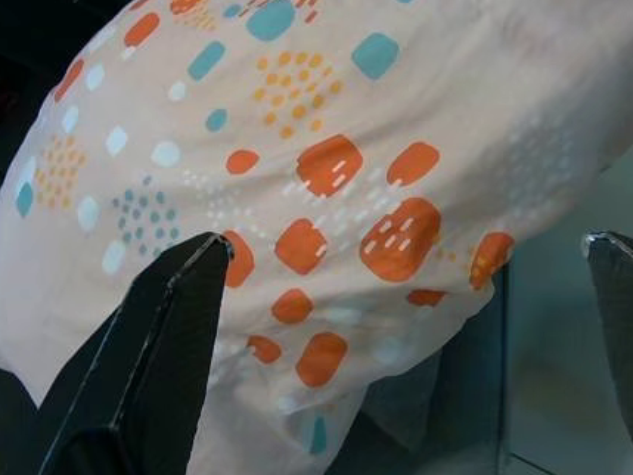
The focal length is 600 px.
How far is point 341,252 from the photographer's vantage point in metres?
0.34

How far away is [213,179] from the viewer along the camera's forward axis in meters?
0.38

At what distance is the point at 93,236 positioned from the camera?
42.7 cm

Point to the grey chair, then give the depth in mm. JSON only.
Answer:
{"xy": [458, 459], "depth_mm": 522}

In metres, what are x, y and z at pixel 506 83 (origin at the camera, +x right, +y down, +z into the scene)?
(0.107, -0.087, 0.329)

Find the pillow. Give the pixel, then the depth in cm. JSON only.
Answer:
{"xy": [334, 118], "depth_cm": 35.2}

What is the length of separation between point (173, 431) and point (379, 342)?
0.29 m

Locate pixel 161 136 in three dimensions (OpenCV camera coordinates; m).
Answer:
(-0.101, -0.067, 0.400)

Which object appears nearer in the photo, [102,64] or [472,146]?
[472,146]

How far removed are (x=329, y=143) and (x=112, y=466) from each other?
0.29m

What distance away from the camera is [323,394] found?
1.265ft

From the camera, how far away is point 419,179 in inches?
12.95

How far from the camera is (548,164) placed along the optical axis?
336mm

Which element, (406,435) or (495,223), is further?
(406,435)

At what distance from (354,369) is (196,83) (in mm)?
209

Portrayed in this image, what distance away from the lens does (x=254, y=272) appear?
36.4 cm

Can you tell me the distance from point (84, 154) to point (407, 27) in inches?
9.55

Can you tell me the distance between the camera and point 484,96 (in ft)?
1.08
